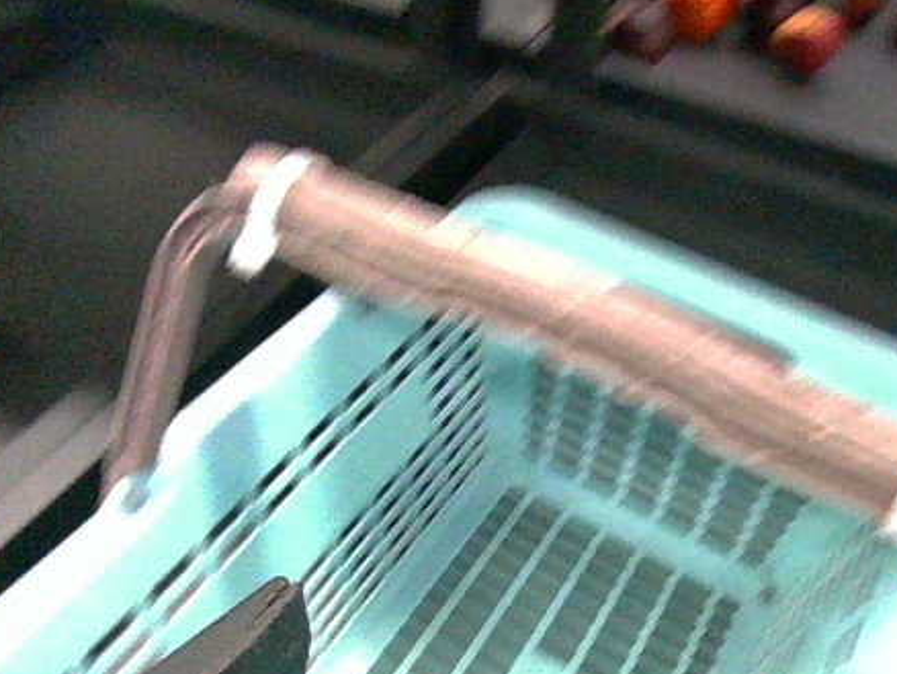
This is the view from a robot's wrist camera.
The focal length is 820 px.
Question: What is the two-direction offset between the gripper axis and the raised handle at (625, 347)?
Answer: right by 0.7 cm and down by 2.5 cm

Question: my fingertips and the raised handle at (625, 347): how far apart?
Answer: 13.2 cm

